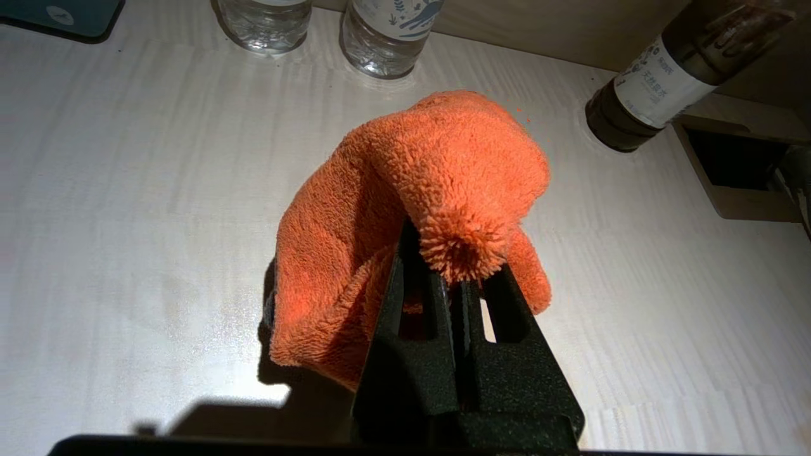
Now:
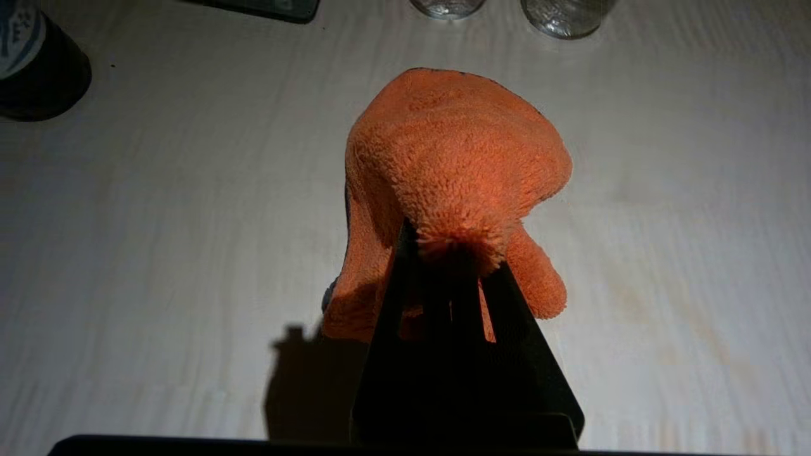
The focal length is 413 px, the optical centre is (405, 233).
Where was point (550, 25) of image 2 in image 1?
[368, 66]
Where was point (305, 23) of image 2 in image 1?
[95, 43]
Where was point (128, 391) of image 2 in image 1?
out of view
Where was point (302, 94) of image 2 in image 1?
[88, 120]
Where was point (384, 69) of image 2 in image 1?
[195, 98]
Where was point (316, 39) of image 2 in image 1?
[109, 62]
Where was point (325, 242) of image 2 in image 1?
[117, 289]
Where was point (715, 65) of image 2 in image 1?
[508, 107]
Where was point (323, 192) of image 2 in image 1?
[115, 230]
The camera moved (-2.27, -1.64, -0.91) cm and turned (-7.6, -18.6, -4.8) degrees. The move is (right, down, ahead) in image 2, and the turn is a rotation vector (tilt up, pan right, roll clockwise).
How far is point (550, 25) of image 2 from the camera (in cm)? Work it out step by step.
Match in image 1: (368, 66)
Lens distortion: small
Without the rotation = (368, 66) rotated by (7.6, 18.6, 4.8) degrees = (524, -5)
Shift in y = -5 − 25 = -30 px
Pixels from centre = -5 − 233 = -238 px
Depth = (focal length × move down − pixels from centre × move ahead) ÷ shift = (413 × (-1.64) − (-238) × (-0.91)) ÷ (-30) = (-677.32 − 216.58) ÷ (-30) = -893.9 ÷ (-30) = 29.8 cm
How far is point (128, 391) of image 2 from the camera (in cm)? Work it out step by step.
Match in image 1: out of view, so can't triangulate
Estimated depth ≈ 21.8 cm
